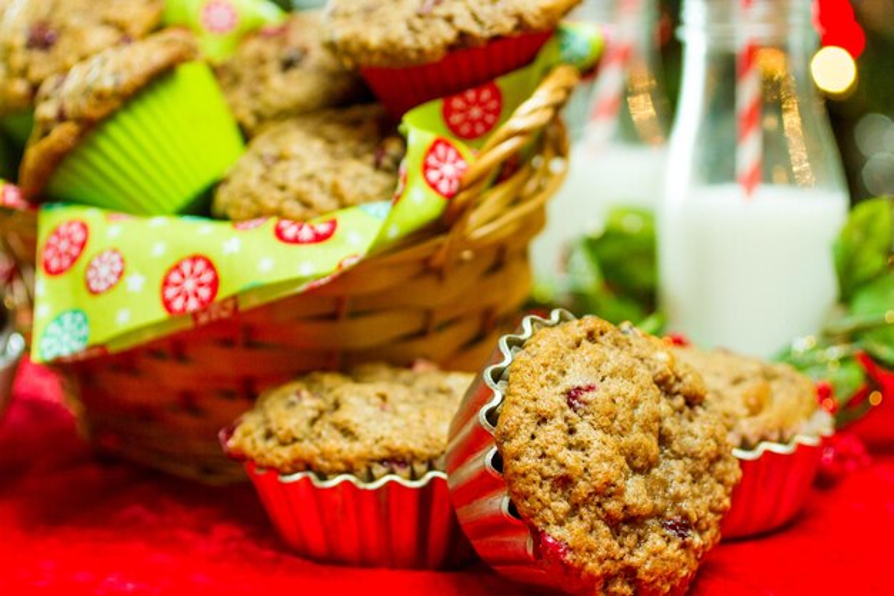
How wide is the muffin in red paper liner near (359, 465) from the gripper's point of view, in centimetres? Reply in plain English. The muffin in red paper liner near (359, 465) is roughly 7.5 cm across.
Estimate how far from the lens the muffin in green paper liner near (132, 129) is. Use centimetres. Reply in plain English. Seen from the camera, the muffin in green paper liner near (132, 129) lies at a depth of 49.7 cm.
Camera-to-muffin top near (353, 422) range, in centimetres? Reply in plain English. The photo places the muffin top near (353, 422) at a depth of 45.0 cm.
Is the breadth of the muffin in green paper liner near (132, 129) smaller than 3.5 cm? No.
